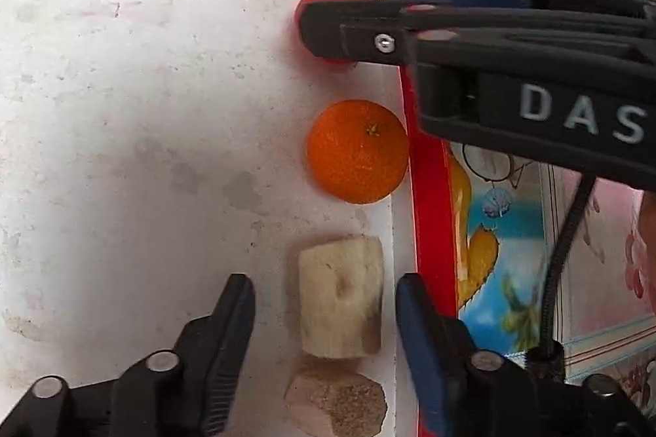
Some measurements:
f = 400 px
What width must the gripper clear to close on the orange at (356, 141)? 3 cm
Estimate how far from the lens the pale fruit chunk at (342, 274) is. 12 cm
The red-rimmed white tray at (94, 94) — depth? 12 cm
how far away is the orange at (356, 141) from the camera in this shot 13 cm
